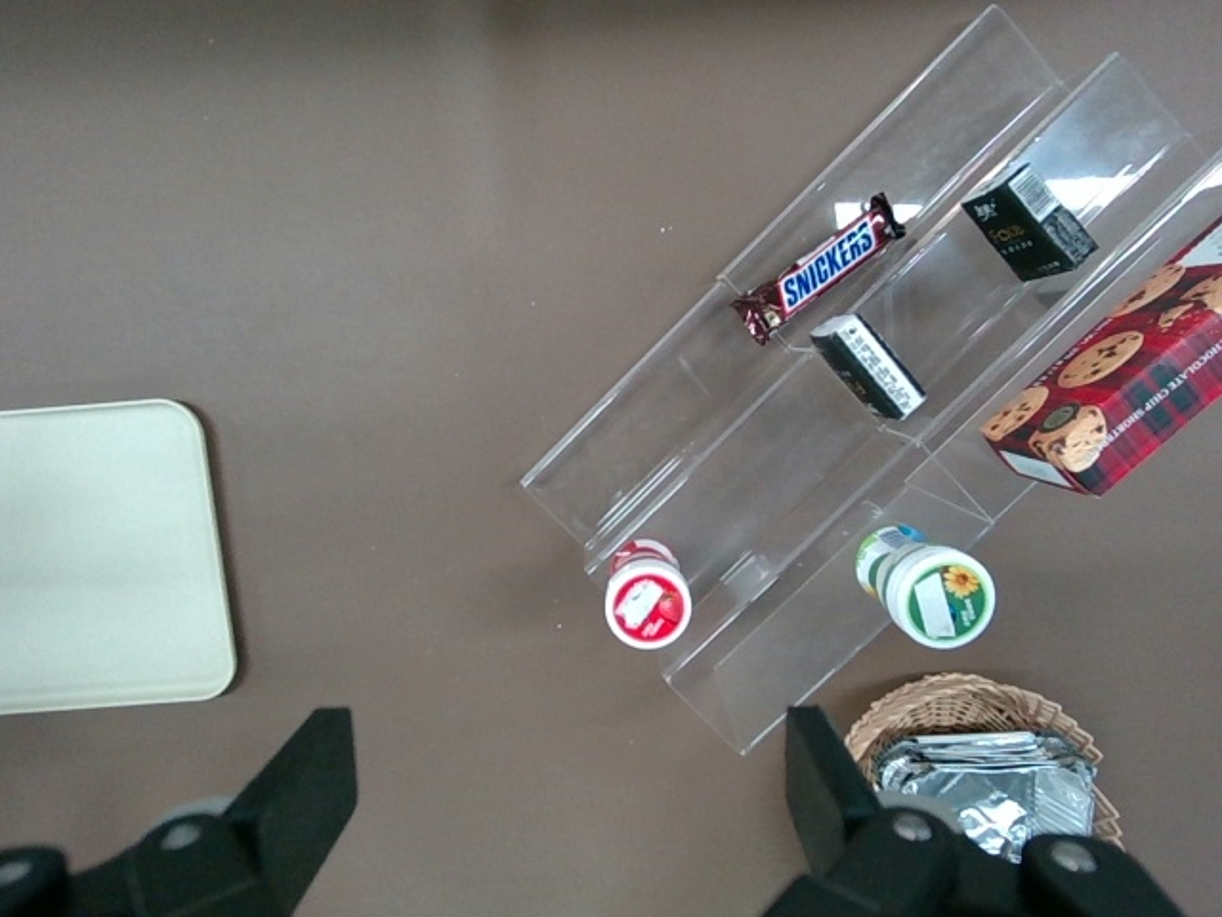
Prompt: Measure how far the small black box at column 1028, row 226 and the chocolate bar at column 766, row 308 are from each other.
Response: 6.4 inches

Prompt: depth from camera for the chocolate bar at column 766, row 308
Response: 20.8 inches

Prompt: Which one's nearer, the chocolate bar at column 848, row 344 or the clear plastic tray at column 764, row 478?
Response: the chocolate bar

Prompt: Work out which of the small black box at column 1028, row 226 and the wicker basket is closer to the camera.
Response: the small black box

